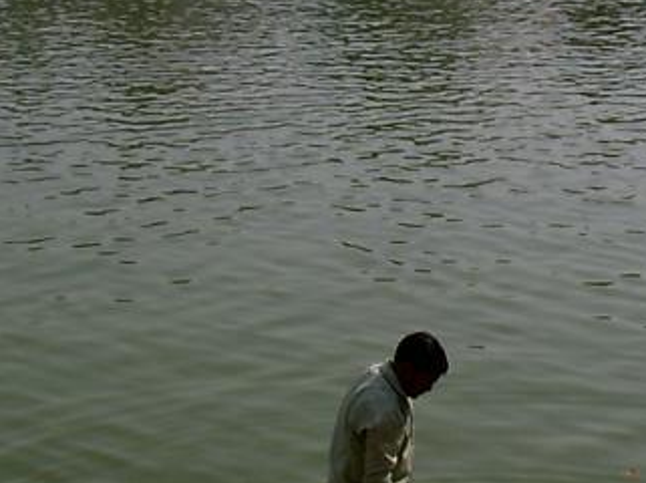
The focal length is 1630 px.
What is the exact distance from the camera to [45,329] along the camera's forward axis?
11.5 m

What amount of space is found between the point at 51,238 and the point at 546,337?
491 centimetres

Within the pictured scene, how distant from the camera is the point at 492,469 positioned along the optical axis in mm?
8735

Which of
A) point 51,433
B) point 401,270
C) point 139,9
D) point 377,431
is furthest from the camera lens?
point 139,9

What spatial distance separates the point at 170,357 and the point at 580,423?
288 centimetres

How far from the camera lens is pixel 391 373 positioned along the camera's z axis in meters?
5.88

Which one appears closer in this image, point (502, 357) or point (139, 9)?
point (502, 357)

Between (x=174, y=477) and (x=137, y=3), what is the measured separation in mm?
26084

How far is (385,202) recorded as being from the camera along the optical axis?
1478 centimetres

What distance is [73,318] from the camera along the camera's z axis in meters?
11.7

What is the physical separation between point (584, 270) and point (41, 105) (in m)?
10.4

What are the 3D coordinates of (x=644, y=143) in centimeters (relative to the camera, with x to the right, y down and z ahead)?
(340, -103, 1705)

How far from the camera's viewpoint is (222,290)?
12.2 metres

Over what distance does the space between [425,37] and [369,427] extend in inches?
851

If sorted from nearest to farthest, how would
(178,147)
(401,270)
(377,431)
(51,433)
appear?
1. (377,431)
2. (51,433)
3. (401,270)
4. (178,147)

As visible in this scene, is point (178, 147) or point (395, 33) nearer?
point (178, 147)

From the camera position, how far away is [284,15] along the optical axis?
101 feet

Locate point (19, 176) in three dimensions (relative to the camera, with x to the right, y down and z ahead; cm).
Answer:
(-298, -66, 1661)

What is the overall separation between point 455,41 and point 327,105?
684 centimetres

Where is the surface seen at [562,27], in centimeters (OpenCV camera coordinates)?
(412, -370, 2788)

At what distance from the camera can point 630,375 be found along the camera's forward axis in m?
10.0

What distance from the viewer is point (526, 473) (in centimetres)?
867

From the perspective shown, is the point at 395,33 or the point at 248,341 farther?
the point at 395,33
